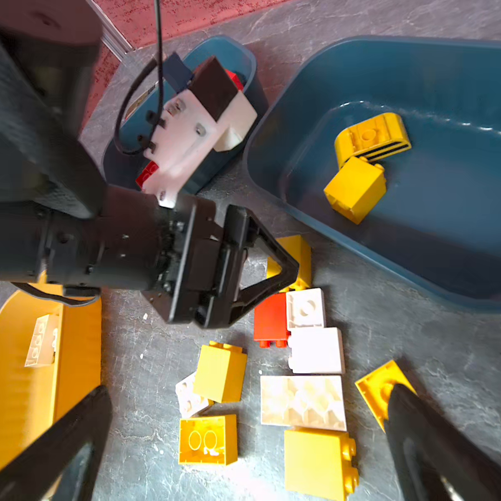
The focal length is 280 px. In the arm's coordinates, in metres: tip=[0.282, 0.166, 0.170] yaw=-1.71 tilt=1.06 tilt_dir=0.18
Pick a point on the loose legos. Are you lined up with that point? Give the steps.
Loose legos: at (302, 402)
Where the gripper would land if lowered straight down: (335, 404)
Gap right in the image: about -0.025 m
Gap up in the image: about 0.003 m
Image right, in the arm's axes = (cos(yaw), sin(yaw)) = (cos(-1.71), sin(-1.71)) = (-0.139, -0.990)
Image up, in the arm's axes = (-sin(yaw), cos(yaw)) = (0.990, -0.139)
Move = gap right * image right + gap up * image up = -0.025 * (-0.139, -0.990) + 0.003 * (0.990, -0.139) = (0.006, 0.024) m
Goal = tip + move = (0.282, 0.166) + (0.006, 0.024) = (0.288, 0.190) m
Length of the move = sqrt(0.006^2 + 0.024^2) = 0.025 m
Lined up (within 0.02 m)? 0.025 >= 0.02, so no
